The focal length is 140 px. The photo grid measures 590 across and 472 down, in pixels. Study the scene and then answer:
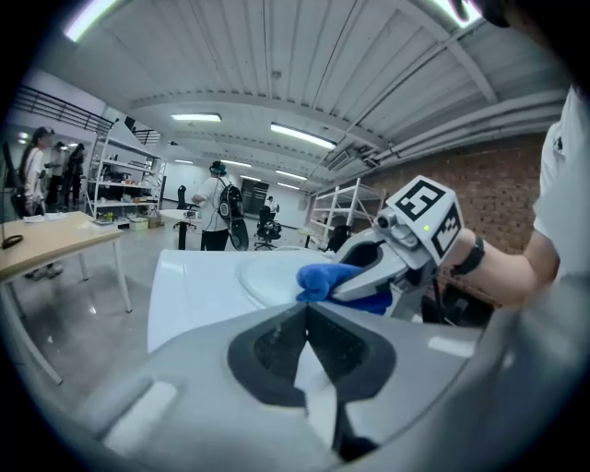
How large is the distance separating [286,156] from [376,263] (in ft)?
13.649

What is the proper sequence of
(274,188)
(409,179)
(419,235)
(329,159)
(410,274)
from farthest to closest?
(274,188), (329,159), (409,179), (410,274), (419,235)

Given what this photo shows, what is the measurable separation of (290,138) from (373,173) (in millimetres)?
2099

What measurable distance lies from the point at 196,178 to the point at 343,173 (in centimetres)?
506.5

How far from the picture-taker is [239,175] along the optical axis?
439.2 cm

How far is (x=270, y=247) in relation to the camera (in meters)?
3.533

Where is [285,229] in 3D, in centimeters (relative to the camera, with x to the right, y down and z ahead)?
(-53.3, -15.0, 492.0)

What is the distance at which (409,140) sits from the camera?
131.7cm

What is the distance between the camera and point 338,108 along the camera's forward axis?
1610 mm

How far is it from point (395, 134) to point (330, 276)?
2765 mm

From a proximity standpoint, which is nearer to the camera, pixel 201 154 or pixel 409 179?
pixel 409 179

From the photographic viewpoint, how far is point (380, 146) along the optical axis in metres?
2.000

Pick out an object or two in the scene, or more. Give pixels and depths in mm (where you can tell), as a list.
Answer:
- plate (268, 274)
- cloth (323, 277): 147 mm

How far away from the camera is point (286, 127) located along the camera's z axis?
6.447 ft

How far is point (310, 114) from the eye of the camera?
1766mm

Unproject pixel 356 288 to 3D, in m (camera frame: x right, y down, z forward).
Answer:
(0.065, 0.064, 0.147)

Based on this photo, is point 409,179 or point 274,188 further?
point 274,188

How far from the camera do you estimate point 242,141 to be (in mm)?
3292
